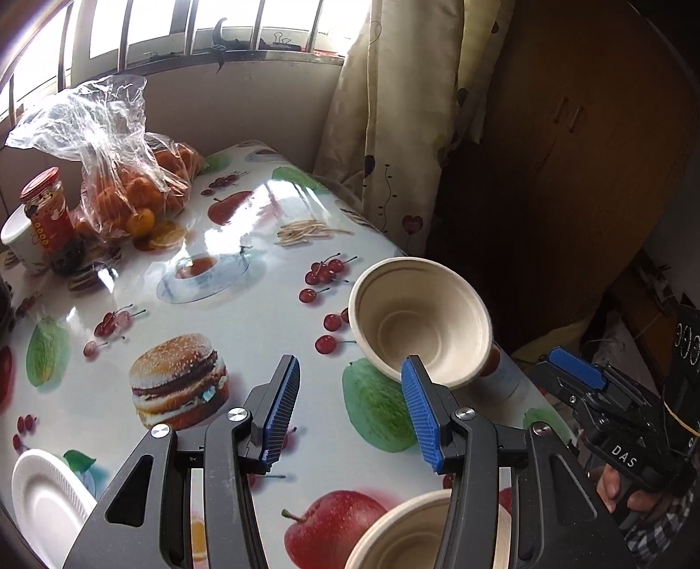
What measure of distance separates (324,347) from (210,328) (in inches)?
4.30

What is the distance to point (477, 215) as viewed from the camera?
0.82 metres

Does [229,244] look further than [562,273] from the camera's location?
No

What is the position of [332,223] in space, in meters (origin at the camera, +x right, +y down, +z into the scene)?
(-0.021, -0.094, 0.347)

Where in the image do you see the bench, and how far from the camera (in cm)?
(245,314), 24.5 cm

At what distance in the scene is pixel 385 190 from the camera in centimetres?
48.0

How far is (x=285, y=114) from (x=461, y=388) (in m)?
0.64

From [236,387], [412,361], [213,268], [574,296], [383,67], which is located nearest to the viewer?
[412,361]

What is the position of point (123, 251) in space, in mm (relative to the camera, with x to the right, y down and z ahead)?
(-288, -55, 253)

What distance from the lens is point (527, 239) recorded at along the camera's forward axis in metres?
0.71

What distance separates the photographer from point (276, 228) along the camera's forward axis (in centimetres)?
32.8

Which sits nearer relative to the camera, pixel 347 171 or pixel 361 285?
pixel 361 285

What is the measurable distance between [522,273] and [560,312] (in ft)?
0.64

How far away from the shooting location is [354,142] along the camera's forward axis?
1.909 ft

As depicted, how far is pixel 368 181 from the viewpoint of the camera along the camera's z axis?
46.8 cm

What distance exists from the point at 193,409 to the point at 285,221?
0.823 ft

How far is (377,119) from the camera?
401 millimetres

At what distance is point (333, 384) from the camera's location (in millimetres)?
222
